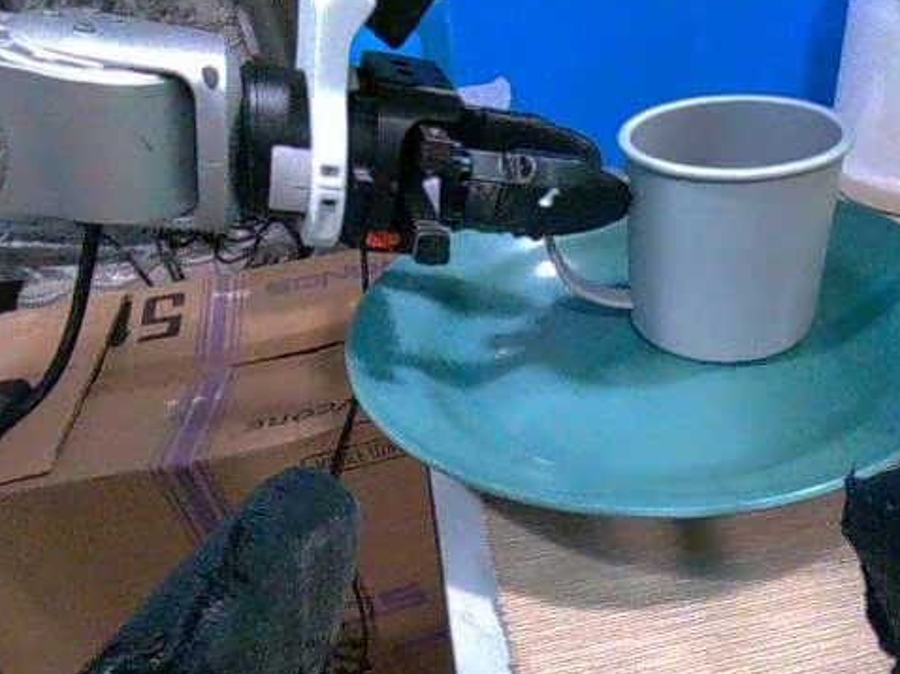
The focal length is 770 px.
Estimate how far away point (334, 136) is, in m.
0.232
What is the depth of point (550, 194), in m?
0.260
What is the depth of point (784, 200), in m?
0.252
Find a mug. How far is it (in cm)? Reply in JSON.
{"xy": [733, 176], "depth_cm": 24.5}
